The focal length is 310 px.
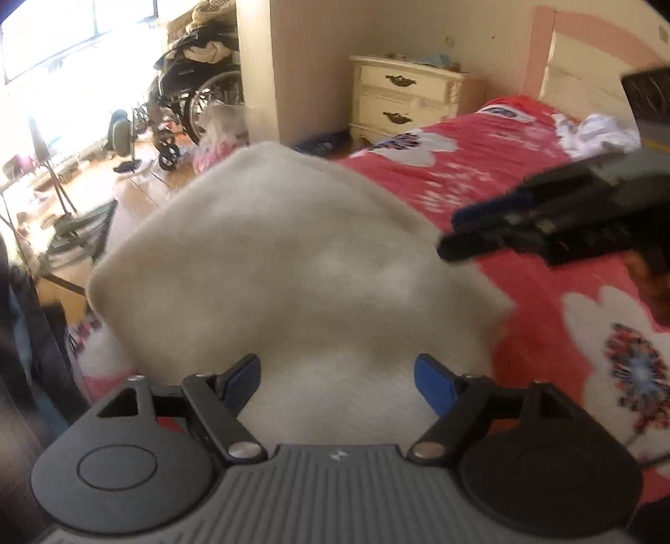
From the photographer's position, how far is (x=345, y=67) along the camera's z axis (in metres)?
1.308

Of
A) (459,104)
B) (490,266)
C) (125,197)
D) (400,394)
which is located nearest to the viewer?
(400,394)

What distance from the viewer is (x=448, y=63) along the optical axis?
1060 millimetres

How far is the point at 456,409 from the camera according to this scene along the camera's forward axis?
77 millimetres

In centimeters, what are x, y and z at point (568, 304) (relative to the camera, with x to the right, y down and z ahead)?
(24.7, 1.8, 27.5)

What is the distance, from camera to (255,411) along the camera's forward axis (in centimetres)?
15.0

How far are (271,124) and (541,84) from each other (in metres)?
1.262

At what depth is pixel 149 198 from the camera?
1362 mm

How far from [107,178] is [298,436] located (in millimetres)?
2218

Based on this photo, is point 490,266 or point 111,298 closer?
point 111,298

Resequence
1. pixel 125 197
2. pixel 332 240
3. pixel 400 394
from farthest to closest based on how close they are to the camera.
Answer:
pixel 125 197 > pixel 332 240 > pixel 400 394

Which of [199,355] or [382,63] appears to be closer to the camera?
[199,355]

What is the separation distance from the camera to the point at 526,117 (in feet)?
2.522

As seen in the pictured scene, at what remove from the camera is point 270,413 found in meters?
0.149

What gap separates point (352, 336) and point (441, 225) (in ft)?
0.740

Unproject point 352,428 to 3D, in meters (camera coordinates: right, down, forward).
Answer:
(0.007, 0.067, 0.142)

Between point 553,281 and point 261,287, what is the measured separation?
0.309 meters

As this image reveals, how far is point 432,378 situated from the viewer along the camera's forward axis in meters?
0.116

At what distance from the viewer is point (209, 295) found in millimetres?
183

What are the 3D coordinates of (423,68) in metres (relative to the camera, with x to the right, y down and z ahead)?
(0.345, -0.886, 1.018)

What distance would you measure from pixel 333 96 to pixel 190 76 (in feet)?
2.509

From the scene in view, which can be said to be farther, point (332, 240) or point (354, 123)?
point (354, 123)

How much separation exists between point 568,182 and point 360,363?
15.2cm
